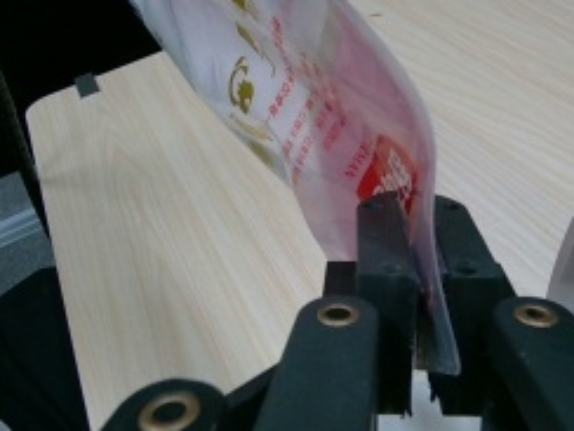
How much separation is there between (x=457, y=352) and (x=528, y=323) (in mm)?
14

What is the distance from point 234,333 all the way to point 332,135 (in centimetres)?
22.2

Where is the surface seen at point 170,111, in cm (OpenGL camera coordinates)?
(-11.0, 10.1, -51.5)

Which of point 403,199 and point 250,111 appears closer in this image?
point 403,199

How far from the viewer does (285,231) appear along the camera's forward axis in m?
0.375

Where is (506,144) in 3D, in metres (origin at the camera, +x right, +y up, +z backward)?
(0.172, 0.055, -0.380)

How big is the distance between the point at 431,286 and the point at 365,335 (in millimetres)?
19

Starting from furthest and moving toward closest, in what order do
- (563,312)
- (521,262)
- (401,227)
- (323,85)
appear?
(521,262), (323,85), (401,227), (563,312)

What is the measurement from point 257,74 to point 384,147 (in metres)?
0.056

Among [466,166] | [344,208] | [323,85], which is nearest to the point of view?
[323,85]

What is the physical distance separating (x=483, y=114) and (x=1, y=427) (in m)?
0.422

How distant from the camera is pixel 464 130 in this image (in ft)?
1.317

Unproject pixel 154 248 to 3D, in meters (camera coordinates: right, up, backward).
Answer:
(-0.095, -0.024, -0.394)

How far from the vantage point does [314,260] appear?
1.150 ft

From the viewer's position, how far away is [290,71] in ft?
0.430

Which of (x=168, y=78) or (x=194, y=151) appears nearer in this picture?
(x=194, y=151)

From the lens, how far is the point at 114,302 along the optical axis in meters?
0.369

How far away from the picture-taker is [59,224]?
43.5cm

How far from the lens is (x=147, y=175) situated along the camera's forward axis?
45.4cm

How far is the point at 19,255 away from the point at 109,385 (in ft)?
3.630

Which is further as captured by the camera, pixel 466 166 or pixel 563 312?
pixel 466 166

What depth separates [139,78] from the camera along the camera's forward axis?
0.570m

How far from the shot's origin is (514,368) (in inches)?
2.41
